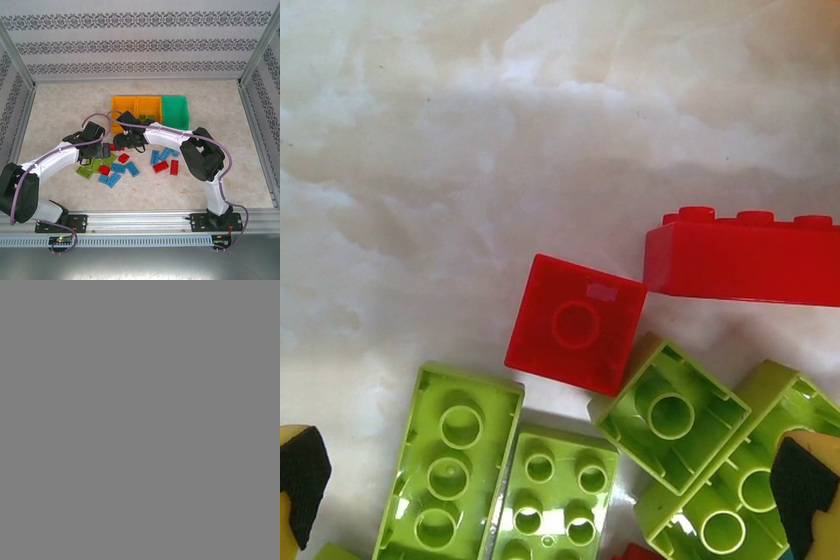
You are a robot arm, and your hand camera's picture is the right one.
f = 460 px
Question: What's the vertical misalignment between the gripper heading and the small red brick at (575, 325), seen in the wrist cam (cm)?
Answer: Up by 0.6 centimeters.

Question: would 2 centimeters of forward travel leave the gripper short of the small red brick at (575, 325)
Answer yes or no.
Answer: Yes.

Question: What lateral offset separates the small red brick at (575, 325) from the gripper's fingertips (cm)?
Answer: Right by 0.8 centimeters.

